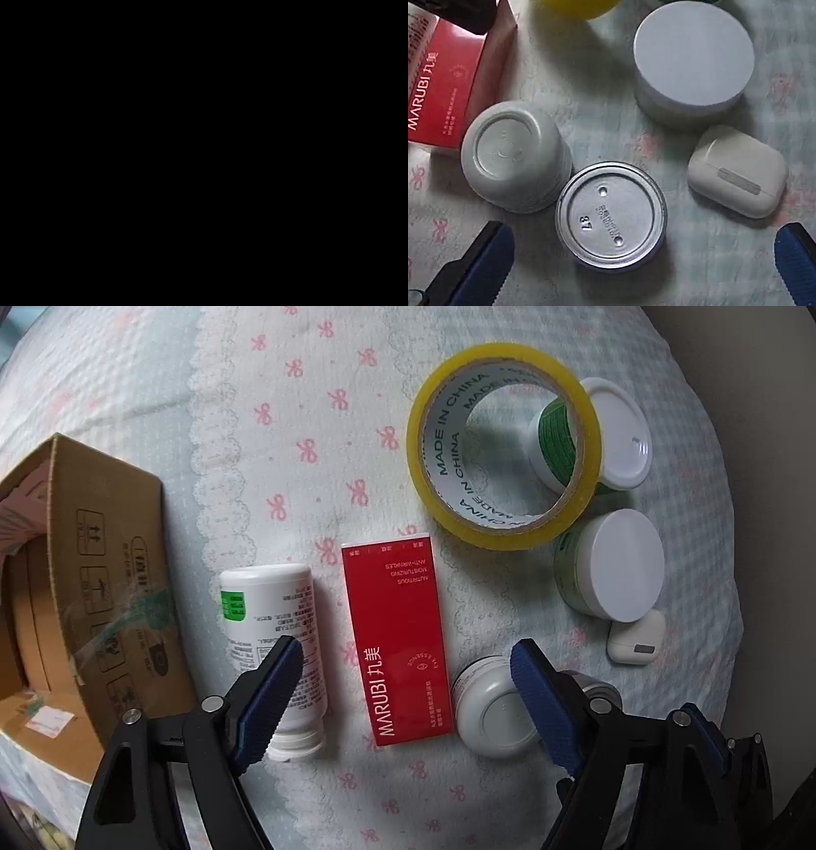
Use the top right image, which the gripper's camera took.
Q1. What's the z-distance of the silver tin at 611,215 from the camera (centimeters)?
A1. about 16.0 cm

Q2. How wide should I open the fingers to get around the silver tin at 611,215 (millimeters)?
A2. about 53 mm

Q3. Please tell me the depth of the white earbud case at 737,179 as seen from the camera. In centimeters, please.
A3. about 18.6 cm

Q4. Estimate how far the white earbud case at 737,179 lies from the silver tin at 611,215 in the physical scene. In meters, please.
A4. about 0.074 m

